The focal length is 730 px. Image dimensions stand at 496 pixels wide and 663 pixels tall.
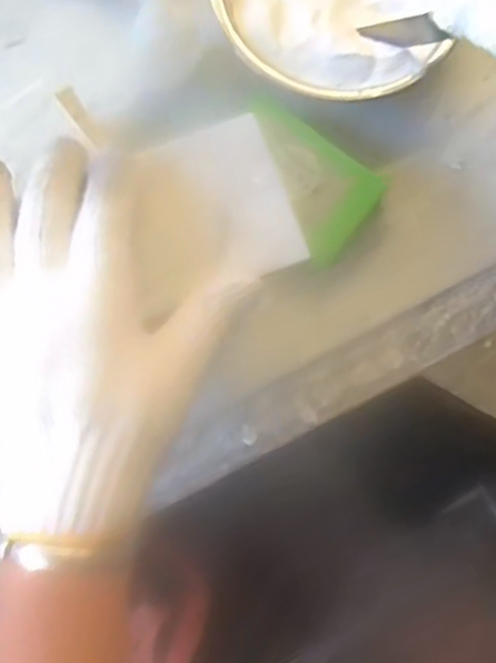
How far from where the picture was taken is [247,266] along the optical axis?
1.101 ft

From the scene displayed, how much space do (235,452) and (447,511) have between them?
20.9cm

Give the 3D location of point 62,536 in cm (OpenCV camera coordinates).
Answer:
(-7.2, 8.0, 29.6)

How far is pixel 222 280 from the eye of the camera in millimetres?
332

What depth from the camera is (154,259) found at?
12.93 inches

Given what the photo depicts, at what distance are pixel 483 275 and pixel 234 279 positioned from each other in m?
0.194

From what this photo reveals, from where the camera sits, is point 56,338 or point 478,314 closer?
point 56,338

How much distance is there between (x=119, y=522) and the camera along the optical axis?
0.305 m

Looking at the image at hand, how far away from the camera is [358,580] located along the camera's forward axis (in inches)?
21.37

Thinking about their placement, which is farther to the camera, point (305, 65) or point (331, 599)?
point (331, 599)

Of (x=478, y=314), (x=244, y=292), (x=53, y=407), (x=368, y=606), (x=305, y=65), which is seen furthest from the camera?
(x=368, y=606)

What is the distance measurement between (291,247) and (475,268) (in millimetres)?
163

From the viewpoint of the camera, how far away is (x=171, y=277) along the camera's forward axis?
0.328 metres

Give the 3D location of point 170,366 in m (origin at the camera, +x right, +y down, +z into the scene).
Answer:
(-0.033, 0.015, 0.316)

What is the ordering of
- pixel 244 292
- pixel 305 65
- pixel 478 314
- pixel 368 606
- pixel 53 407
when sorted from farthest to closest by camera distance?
pixel 368 606 > pixel 478 314 > pixel 305 65 > pixel 244 292 > pixel 53 407

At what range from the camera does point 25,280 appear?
31.3 cm

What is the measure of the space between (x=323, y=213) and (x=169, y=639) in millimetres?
299

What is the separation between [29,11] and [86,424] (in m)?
0.299

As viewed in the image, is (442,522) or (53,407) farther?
(442,522)

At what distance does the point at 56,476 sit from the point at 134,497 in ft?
0.107

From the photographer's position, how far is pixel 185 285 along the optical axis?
0.328 m

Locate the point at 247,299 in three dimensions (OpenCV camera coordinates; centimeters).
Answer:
(0.0, -1.5, 33.4)

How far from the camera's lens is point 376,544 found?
554 millimetres
